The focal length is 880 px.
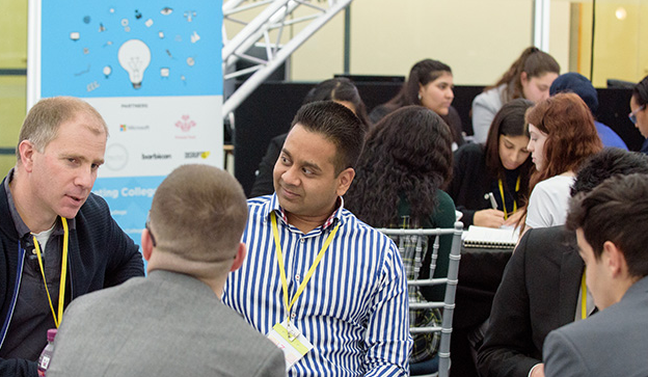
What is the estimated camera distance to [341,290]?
2.27m

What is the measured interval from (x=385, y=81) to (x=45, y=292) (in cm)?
550

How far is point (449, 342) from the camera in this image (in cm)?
283

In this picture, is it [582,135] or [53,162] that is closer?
[53,162]

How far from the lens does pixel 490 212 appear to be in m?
3.97

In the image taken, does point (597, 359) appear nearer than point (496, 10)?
Yes

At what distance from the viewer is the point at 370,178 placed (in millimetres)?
3177

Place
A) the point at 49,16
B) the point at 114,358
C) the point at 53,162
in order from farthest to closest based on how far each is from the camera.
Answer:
the point at 49,16 → the point at 53,162 → the point at 114,358

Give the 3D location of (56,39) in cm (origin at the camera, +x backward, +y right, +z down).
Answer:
(-403, -124, -69)

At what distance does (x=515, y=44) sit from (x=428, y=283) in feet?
19.9

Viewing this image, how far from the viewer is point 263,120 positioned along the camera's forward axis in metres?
6.72

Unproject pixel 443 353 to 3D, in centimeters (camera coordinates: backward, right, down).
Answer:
(-281, 38, 52)

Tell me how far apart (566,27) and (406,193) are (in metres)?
5.82

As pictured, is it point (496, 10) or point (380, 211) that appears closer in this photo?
point (380, 211)

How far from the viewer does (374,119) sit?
205 inches

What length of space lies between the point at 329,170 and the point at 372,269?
0.92ft

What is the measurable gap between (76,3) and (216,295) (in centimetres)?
304

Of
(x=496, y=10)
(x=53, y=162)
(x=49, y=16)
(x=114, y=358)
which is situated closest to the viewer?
(x=114, y=358)

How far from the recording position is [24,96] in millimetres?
4947

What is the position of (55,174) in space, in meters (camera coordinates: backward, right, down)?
(-2.10, -0.64, -0.03)

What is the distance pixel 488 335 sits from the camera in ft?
7.58

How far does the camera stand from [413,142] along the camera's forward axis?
316 cm

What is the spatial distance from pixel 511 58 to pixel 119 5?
17.1 feet
